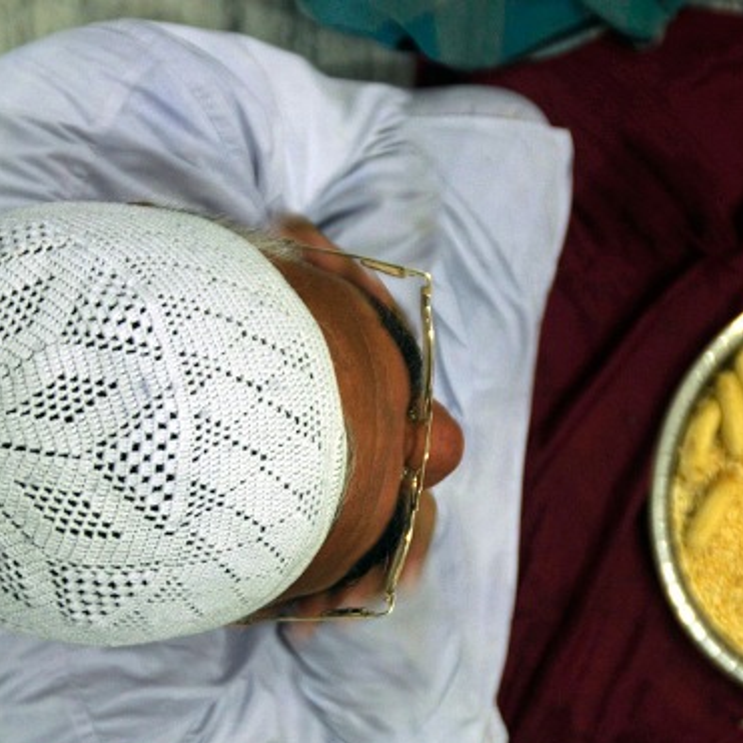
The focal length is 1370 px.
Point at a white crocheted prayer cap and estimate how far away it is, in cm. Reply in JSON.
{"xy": [101, 425], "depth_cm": 51.9}
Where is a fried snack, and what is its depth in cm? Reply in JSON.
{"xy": [733, 415], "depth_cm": 93.1}
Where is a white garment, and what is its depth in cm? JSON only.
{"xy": [209, 689], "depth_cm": 73.8}
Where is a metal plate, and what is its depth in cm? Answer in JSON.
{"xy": [669, 463], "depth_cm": 95.1}
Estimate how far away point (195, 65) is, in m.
0.715
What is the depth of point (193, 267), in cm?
54.2
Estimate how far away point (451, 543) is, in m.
0.859
